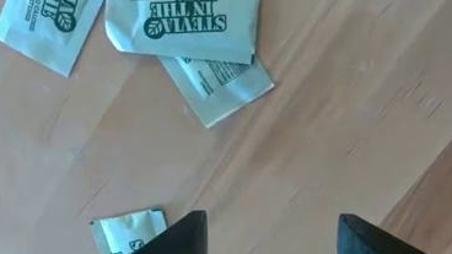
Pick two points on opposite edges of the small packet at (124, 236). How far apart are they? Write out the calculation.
Actual size ≈ 3.6 cm
Opposite edges: (97, 246), (166, 221)
Size in the image = √((166 - 97)² + (246 - 221)²) = 73 px
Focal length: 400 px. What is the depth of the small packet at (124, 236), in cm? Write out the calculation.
Depth = focal length × actual size / size in the image = 400 × 3.6 / 73 = 19.7 cm
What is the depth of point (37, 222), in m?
0.189
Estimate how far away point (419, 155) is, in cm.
18.5
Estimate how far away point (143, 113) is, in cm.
17.7
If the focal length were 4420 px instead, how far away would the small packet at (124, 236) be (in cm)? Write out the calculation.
Depth = focal length × actual size / size in the image = 4420 × 3.6 / 73 = 218.0 cm
